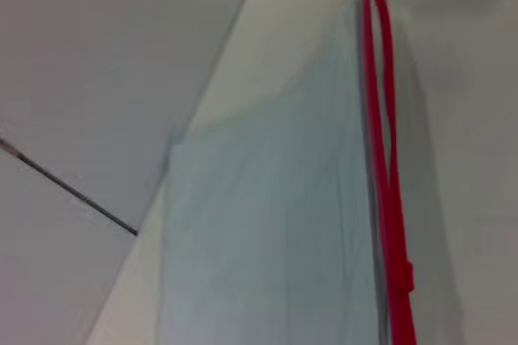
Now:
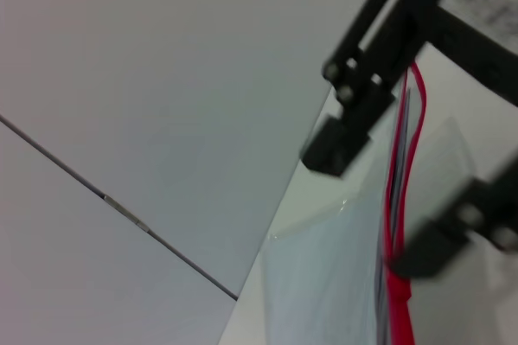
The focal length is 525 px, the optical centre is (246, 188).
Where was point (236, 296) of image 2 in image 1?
[135, 229]
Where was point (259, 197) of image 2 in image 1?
[161, 120]
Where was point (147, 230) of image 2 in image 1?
[17, 155]
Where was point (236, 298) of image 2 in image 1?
[135, 232]
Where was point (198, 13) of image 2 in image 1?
out of view
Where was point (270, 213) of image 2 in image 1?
[175, 138]
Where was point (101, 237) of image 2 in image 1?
out of view
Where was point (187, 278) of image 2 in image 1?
[73, 211]
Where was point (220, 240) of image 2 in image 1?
[114, 168]
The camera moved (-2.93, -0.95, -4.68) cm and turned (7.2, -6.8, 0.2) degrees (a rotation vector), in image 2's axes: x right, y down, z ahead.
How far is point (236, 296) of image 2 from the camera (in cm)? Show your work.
Match in image 1: (135, 229)
Lens distortion: small
Without the rotation = (135, 229) rotated by (-7.2, 6.8, -0.2) degrees = (198, 295)
Disparity in x = 198 - 236 = -38 px
Pixels from centre = 198 - 246 = -48 px
Depth = (focal length * move right - pixels from centre * move ahead) / disparity = (525 * (-2.93) - (-48) * (-4.68)) / (-38) = (-1538.25 - 224.64) / (-38) = -1762.89 / (-38) = 46.4 cm
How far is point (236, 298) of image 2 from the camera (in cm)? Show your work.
Match in image 1: (135, 232)
Lens distortion: small
Without the rotation = (135, 232) rotated by (-7.2, 6.8, -0.2) degrees = (198, 298)
Disparity in x = 198 - 236 = -38 px
Pixels from centre = 198 - 246 = -48 px
Depth = (focal length * move right - pixels from centre * move ahead) / disparity = (525 * (-2.93) - (-48) * (-4.68)) / (-38) = (-1538.25 - 224.64) / (-38) = -1762.89 / (-38) = 46.4 cm
